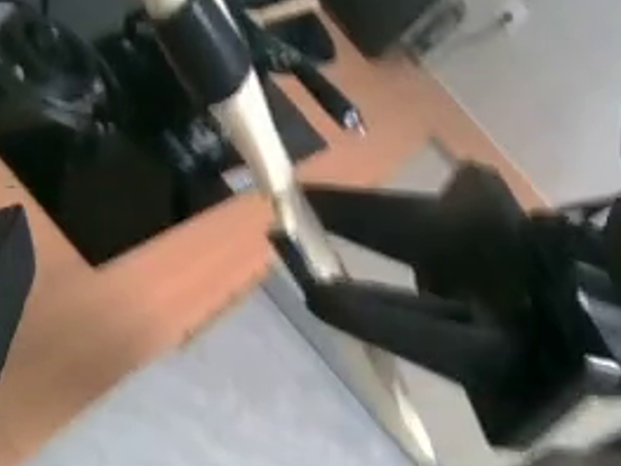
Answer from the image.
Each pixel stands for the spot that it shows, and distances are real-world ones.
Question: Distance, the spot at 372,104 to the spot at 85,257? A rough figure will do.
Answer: 3 ft

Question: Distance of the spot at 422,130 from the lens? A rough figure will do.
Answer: 6 ft

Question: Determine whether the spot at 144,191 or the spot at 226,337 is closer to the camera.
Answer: The spot at 144,191

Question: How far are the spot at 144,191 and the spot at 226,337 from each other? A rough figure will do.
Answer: 4 ft

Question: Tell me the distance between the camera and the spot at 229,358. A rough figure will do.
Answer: 6 ft

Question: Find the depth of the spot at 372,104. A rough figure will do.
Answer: 5 ft

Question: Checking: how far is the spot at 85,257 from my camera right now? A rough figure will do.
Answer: 2 ft

